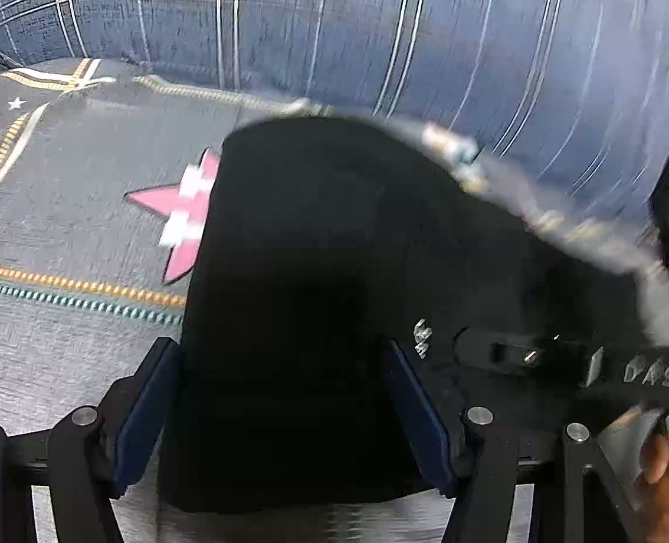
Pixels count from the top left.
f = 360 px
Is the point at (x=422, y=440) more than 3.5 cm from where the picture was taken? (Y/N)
Y
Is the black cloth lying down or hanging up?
Lying down
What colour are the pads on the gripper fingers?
Dark blue
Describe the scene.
A piece of black fabric lies on a grey patterned cloth decorated with stars and stitch-like lines. Black gripper fingers with dark pads reach in from the bottom, and blue fabric with pale lines runs across the top. Part of a person's hand shows at the right edge.
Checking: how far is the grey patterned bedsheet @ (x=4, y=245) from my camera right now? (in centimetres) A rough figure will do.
13 cm
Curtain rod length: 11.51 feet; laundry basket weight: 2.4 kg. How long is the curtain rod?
11.51 feet
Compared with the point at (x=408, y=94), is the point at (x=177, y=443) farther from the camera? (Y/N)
N
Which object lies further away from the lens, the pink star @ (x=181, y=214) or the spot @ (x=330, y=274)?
the pink star
